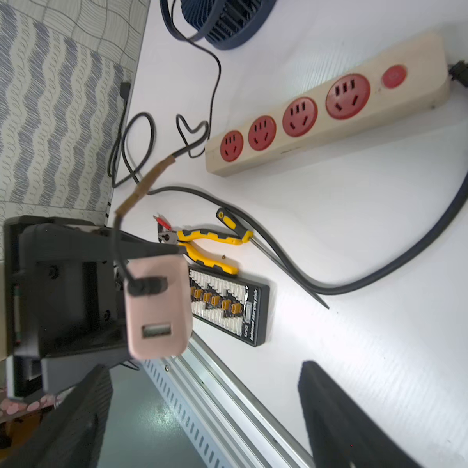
From the camera's view, which side of the pink plug adapter faces away from the cream power strip, left or right, so a sideways reach there won't hit the cream power strip?
left
Which vertical edge of the frame is the closest one to the cream power strip, right or left?
right
If the picture loses rows of pixels from its top, does the pink plug adapter outlast the cream power strip?
yes
Moving the pink plug adapter away from the photo's centre by pulling: which side is the puller on, right or left?
left
Considering only the pink plug adapter and the cream power strip, is the pink plug adapter in the foreground or the background?
the foreground
